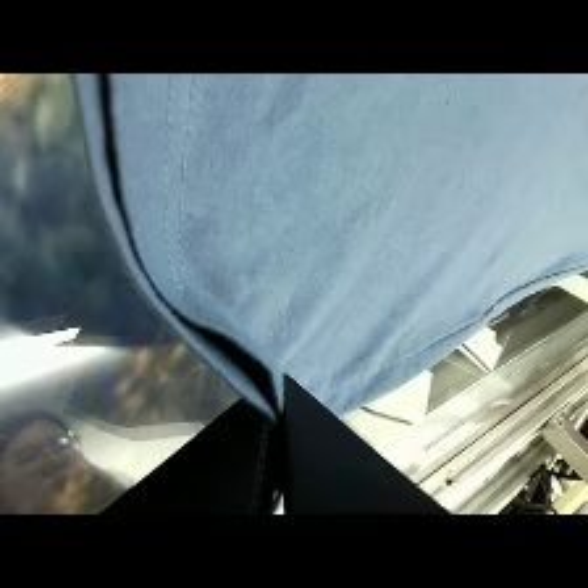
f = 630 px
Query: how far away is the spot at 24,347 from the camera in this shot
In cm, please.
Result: roughly 13.8 centimetres
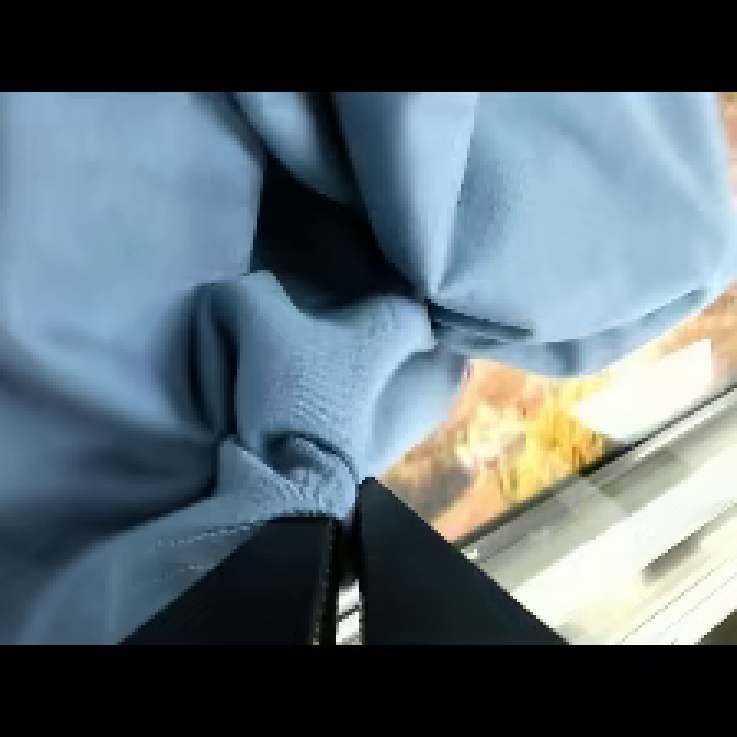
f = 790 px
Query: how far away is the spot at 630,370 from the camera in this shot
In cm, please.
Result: roughly 42.7 centimetres
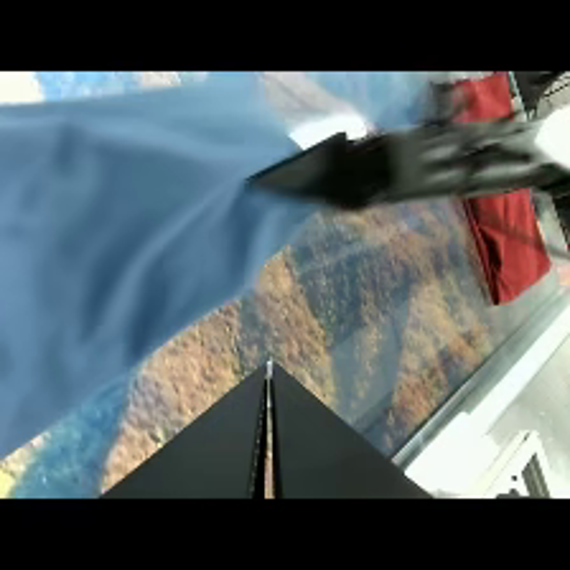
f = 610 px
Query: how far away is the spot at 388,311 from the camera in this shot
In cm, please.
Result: roughly 70.2 centimetres
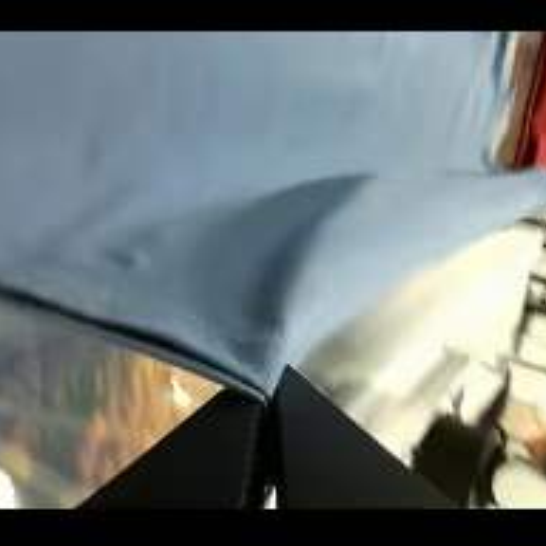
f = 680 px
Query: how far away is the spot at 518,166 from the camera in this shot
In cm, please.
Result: roughly 87.8 centimetres
